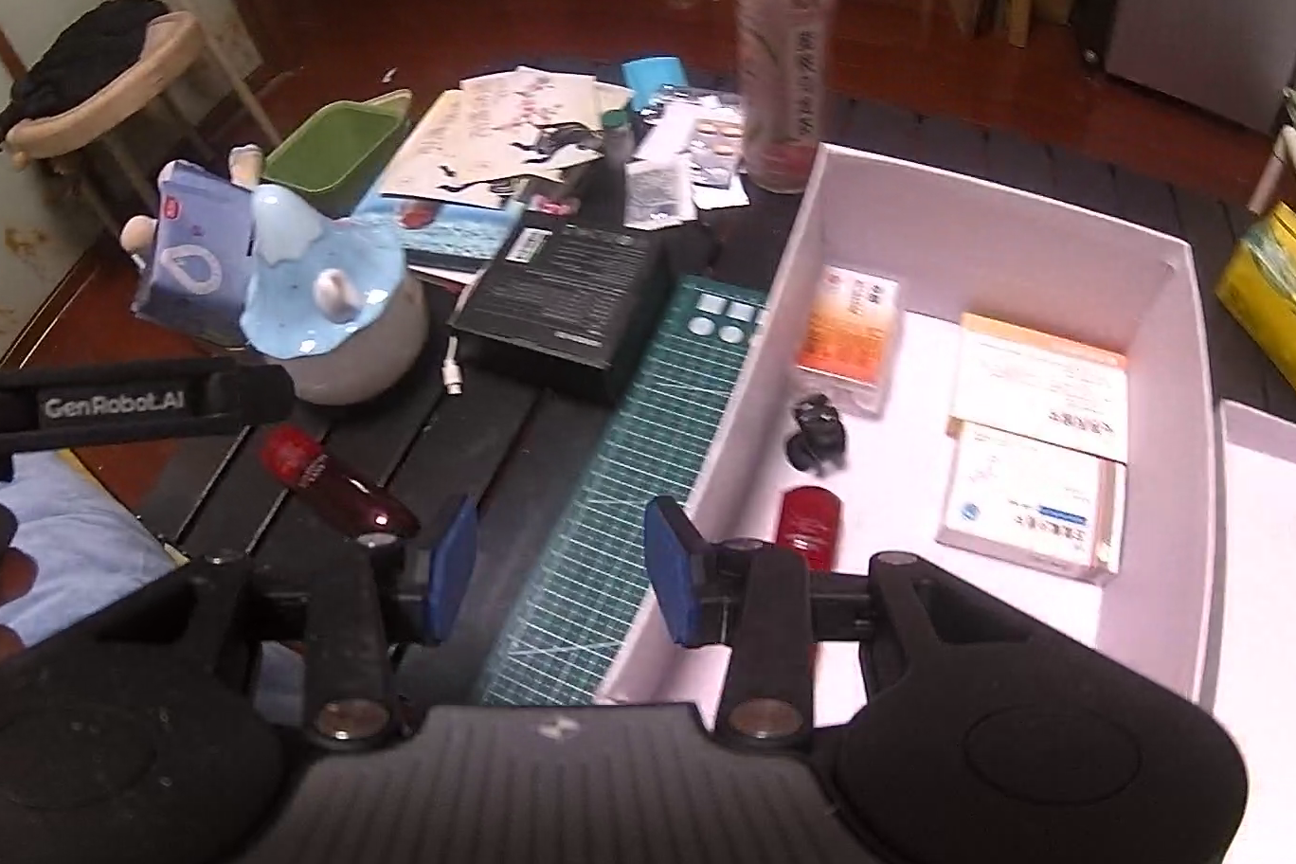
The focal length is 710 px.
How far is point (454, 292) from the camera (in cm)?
47.8
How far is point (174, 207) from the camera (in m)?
0.838
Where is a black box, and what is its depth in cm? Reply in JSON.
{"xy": [567, 302], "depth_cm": 39.6}
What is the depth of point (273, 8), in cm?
175.4
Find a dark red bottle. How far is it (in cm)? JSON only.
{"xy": [352, 508], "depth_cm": 36.2}
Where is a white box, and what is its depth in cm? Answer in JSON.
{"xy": [968, 246], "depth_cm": 33.0}
